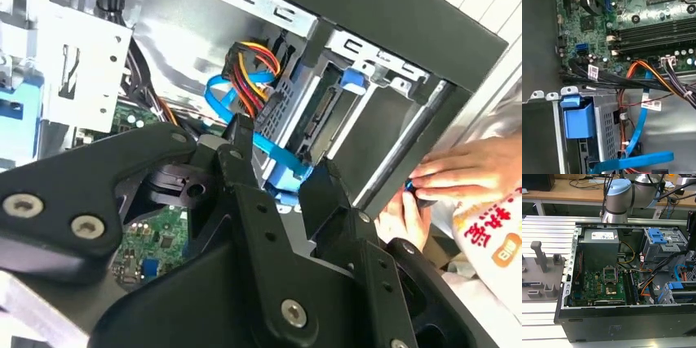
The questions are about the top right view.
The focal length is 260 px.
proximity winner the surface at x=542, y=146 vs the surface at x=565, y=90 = surface at x=565, y=90
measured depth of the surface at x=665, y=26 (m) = 0.34
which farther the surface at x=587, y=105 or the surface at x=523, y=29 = surface at x=523, y=29
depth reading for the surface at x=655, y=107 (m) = 0.31
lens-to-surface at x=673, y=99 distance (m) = 0.36
